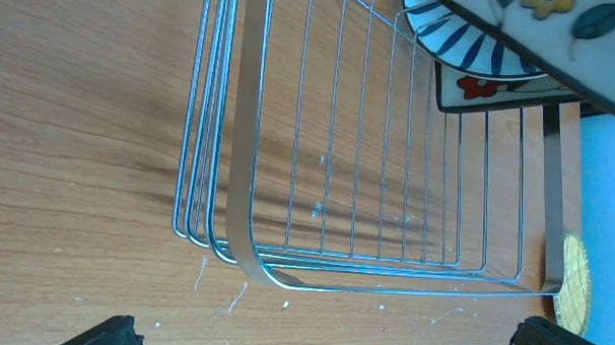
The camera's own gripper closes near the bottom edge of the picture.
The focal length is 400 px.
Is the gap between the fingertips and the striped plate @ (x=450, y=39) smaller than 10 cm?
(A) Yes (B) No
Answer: (B)
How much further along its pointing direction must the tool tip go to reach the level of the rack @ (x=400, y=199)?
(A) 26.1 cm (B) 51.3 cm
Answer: (A)
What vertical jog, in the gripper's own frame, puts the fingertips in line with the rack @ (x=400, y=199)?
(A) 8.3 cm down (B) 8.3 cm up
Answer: (A)
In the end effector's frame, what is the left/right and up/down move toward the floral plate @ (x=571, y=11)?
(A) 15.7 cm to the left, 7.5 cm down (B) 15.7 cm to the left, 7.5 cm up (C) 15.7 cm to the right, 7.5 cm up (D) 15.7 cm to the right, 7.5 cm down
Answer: (C)
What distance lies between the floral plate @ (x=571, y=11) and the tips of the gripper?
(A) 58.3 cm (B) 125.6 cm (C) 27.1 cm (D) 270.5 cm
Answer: (C)
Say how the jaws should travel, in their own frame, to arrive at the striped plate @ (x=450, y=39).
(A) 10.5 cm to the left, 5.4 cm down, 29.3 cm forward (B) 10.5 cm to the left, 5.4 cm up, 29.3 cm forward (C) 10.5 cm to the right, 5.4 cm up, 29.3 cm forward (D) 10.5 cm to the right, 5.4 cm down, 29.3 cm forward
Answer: (C)
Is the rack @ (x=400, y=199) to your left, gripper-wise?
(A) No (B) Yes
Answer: (A)
